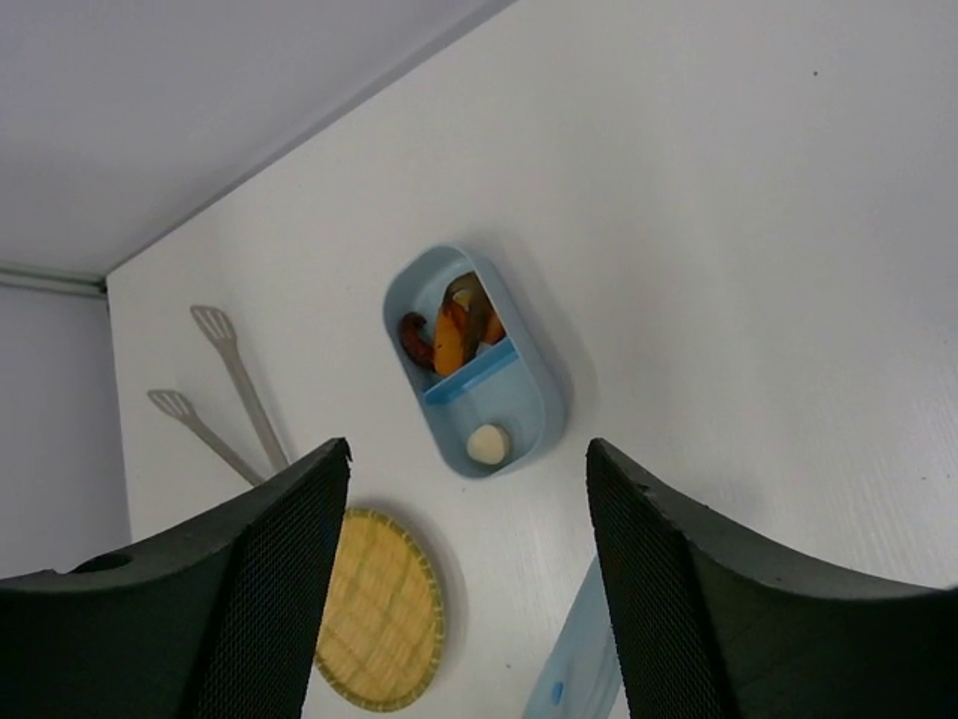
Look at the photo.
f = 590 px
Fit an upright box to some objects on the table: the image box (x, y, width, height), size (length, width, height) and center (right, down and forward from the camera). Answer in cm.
blue divided container: [383, 246, 181, 233], [18.8, 11.6, 4.3], [-0.7, -0.2, 47.7] cm

